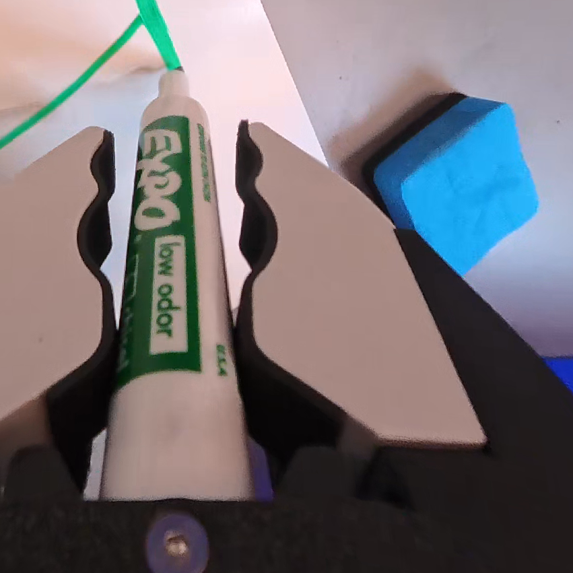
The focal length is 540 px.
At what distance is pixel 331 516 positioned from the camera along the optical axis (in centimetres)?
6.0

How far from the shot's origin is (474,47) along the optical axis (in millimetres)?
198

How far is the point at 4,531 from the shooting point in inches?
2.06

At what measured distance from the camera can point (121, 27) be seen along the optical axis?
134 mm

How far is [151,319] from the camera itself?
0.076 meters

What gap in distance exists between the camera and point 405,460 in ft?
0.230

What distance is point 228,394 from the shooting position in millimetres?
74

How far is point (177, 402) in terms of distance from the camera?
2.73 inches

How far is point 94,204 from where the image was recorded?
3.70 inches
